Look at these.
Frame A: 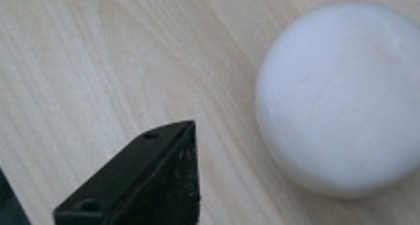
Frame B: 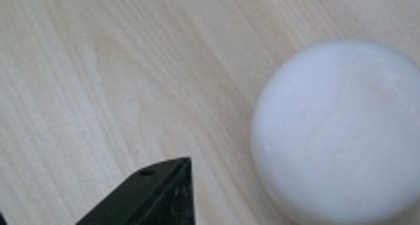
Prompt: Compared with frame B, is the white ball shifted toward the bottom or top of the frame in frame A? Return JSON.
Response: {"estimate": "top"}

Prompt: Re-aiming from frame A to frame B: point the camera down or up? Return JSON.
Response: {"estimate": "up"}

